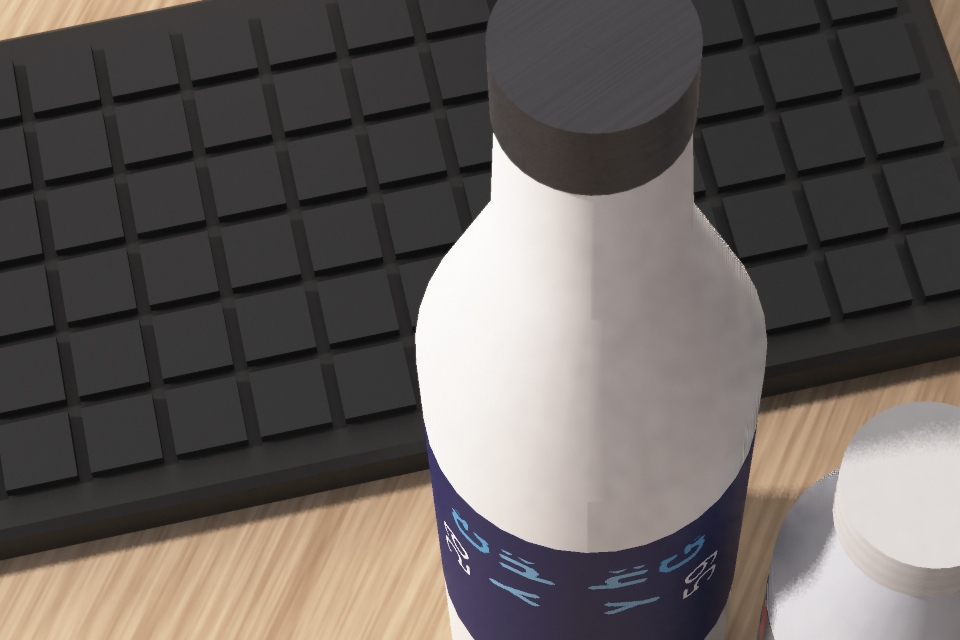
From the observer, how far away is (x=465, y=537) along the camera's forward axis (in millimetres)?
462

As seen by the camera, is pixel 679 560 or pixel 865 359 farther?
pixel 865 359

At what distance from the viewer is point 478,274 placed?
403 mm

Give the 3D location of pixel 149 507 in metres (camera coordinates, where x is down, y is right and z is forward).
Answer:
(0.041, -0.073, 0.558)

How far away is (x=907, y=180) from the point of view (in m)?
0.583

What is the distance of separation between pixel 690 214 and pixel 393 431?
0.189 metres

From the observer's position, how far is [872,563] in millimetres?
420

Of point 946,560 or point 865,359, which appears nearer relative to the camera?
point 946,560

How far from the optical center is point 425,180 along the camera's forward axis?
591mm

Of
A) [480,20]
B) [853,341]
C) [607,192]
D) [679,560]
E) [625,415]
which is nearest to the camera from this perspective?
[607,192]

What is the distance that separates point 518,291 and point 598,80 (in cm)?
5.5

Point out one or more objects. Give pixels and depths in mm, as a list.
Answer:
- bottle (591, 344): 394 mm

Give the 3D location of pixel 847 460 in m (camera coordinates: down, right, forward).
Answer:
(0.023, 0.061, 0.422)

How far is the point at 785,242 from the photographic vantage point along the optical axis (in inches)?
22.71

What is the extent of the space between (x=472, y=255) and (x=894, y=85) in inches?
8.69

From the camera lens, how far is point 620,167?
0.352m

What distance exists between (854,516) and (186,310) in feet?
0.675

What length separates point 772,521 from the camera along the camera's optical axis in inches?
22.23
